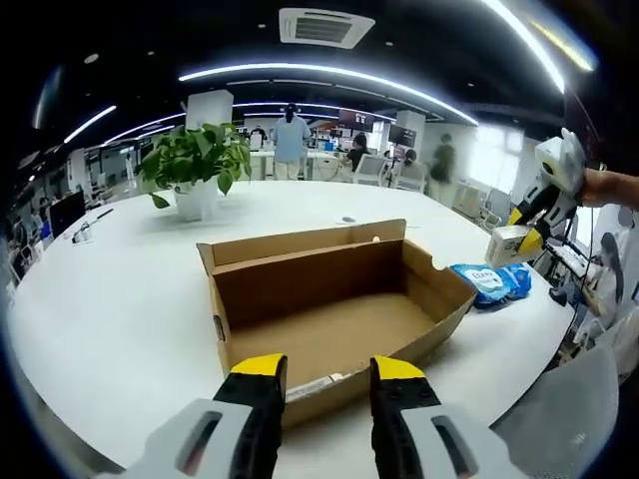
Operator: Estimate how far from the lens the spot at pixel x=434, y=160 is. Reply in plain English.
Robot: Estimated at 9.1 feet.
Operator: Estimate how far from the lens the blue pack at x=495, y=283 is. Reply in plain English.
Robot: Estimated at 1.1 feet.
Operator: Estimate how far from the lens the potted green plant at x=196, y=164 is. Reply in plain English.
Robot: Estimated at 1.4 feet.
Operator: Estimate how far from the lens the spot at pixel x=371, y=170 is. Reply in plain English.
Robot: Estimated at 8.4 feet.
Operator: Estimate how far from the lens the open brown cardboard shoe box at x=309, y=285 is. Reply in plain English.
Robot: Estimated at 0.9 feet.
